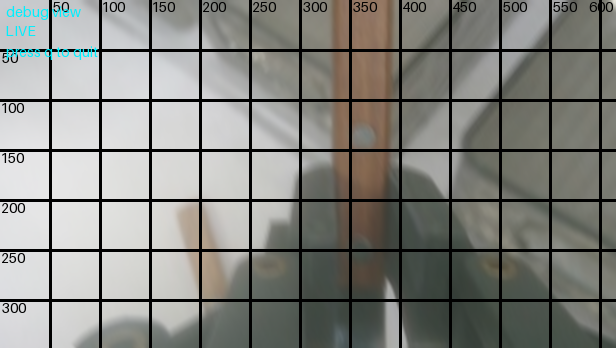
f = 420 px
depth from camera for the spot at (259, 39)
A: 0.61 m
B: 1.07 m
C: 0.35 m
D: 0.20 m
D
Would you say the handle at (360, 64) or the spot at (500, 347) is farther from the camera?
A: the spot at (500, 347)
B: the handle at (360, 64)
B
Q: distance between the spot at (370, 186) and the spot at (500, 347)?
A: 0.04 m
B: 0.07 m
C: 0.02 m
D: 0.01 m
A
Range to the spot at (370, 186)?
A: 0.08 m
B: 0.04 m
A
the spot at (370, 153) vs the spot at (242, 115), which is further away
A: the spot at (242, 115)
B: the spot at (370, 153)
A
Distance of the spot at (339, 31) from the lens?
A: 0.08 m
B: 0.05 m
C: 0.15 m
A
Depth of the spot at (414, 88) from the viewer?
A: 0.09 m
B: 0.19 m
B
